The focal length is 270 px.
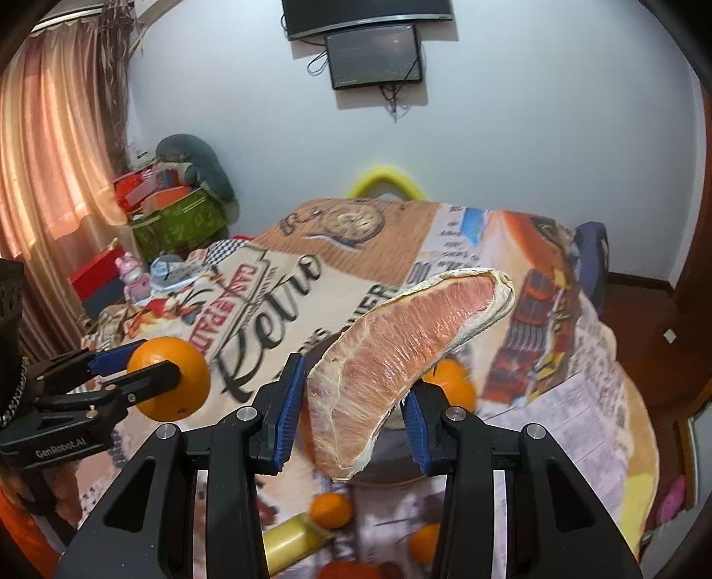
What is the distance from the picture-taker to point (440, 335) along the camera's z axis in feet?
0.299

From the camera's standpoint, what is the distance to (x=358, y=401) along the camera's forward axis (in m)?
0.096

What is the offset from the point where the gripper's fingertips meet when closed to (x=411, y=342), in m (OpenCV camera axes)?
(0.022, -0.020, -0.033)

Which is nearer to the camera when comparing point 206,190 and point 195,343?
point 195,343

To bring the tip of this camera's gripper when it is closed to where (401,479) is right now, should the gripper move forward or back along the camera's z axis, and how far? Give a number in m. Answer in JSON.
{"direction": "forward", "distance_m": 0.059}

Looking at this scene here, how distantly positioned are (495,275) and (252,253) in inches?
19.30

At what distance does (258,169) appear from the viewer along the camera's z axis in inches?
52.97

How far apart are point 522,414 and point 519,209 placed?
1.224m

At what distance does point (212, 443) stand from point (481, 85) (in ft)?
4.392

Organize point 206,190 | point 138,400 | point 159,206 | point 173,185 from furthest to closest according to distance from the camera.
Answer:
point 206,190, point 173,185, point 159,206, point 138,400

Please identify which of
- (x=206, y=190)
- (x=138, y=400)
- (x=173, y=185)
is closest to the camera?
(x=138, y=400)

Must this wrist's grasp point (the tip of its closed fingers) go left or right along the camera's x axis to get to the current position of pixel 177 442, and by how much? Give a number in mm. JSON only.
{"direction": "left", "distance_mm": 49}

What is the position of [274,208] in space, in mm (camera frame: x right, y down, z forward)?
(-419, -494, 1475)

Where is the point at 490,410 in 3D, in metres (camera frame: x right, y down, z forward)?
(0.145, 0.117, 0.236)

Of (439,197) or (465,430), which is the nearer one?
(465,430)

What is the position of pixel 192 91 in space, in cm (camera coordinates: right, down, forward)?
(-90.9, -119.0, 108.9)

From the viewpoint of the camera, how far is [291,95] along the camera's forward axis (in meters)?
1.053

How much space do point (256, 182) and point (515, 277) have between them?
4.656 ft

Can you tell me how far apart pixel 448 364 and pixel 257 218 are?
1.547 m

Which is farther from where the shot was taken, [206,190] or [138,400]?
[206,190]

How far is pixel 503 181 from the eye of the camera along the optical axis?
1050 mm

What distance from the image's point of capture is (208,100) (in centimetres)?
112.0

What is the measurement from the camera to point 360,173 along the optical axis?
48.72 inches

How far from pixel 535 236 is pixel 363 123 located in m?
0.978

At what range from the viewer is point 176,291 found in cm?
61.7

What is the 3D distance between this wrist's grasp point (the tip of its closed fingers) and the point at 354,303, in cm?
27.6

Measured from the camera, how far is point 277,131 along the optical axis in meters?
1.190
